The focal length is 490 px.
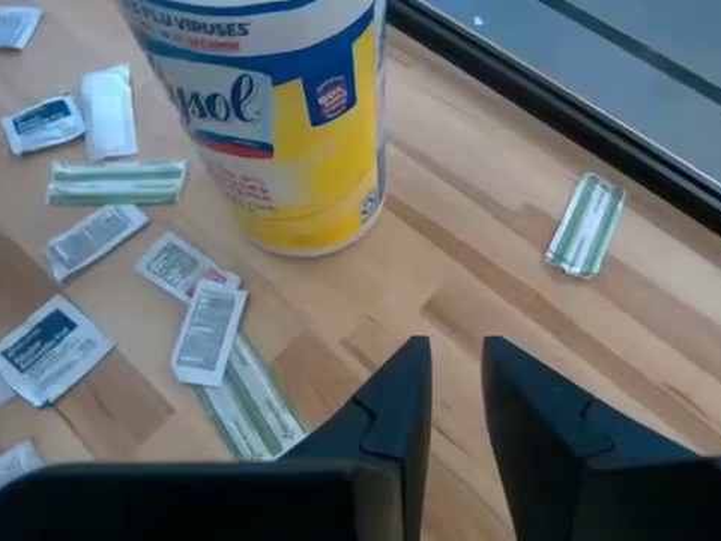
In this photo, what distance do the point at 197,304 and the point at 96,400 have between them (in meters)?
0.074

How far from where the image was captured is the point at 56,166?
36.3 cm

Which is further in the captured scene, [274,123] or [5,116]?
[5,116]

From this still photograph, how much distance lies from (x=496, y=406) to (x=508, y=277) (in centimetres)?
23.6

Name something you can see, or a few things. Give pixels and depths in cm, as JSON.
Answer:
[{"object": "tub", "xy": [280, 111], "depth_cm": 20.8}]

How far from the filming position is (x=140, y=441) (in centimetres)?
28.0

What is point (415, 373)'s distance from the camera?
0.084m

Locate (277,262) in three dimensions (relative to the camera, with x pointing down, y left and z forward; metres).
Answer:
(-0.005, 0.053, 0.324)

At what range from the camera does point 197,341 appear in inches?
11.82

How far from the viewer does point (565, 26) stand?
1.773 metres

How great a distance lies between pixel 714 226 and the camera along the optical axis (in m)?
0.318

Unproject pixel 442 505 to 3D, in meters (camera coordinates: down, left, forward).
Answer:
(0.127, -0.044, 0.258)

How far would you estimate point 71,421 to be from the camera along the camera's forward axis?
0.287 m

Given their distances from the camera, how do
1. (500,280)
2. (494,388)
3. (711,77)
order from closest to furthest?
(494,388) → (500,280) → (711,77)

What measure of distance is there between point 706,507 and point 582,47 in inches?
81.10

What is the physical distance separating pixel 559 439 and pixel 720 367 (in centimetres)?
30.4

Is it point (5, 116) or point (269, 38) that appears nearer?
point (269, 38)

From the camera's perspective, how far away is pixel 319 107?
21.2cm
